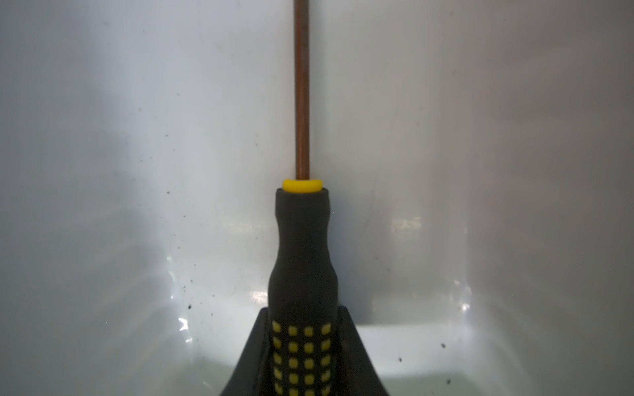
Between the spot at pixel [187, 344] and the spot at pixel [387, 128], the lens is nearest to the spot at pixel [387, 128].
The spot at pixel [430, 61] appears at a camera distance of 7.5 cm.
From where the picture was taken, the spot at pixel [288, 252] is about 7.4 cm away.
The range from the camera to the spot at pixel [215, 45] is 8.3 cm.
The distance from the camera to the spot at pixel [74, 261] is 7.8 cm.
